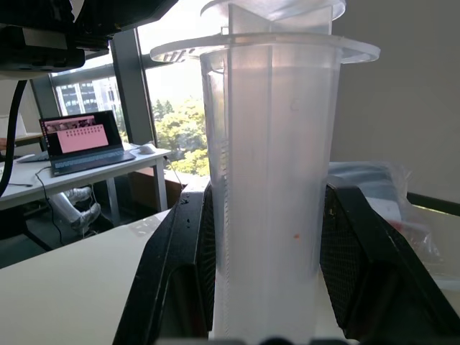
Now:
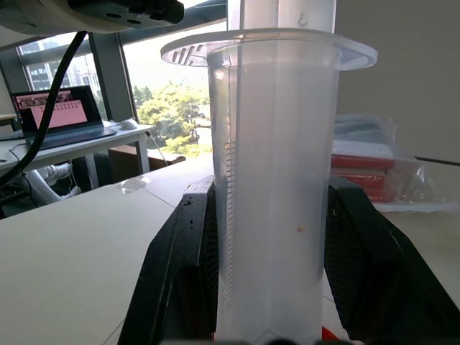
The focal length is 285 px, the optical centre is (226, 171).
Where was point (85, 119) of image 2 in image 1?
[106, 143]
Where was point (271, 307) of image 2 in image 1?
moved
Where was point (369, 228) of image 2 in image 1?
on the gripper
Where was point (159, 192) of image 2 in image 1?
hidden
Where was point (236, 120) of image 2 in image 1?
moved
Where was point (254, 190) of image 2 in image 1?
moved
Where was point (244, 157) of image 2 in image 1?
moved
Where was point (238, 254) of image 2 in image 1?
moved
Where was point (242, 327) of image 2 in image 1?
moved
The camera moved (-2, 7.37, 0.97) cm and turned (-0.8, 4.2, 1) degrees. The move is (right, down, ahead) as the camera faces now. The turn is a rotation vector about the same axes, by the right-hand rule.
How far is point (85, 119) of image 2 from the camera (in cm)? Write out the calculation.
In image 1: (106, 143)
Lens distortion: small
With the camera's turn undone = (106, 143) rotated by (0.8, -4.2, -1) degrees = (80, 140)
Parallax in y = 140 − 119 = 21 px
Pixels from centre = 140 − 171 = -31 px
Depth = (focal length × move down − pixels from centre × move ahead) ÷ parallax = (285 × 7.37 − (-31) × 0.97) ÷ 21 = (2100.45 − (-30.07)) ÷ 21 = 2130.52 ÷ 21 = 101.5 cm
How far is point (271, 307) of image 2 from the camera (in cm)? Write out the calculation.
In image 1: it moved, so can't triangulate
Estimated depth ≈ 8.3 cm
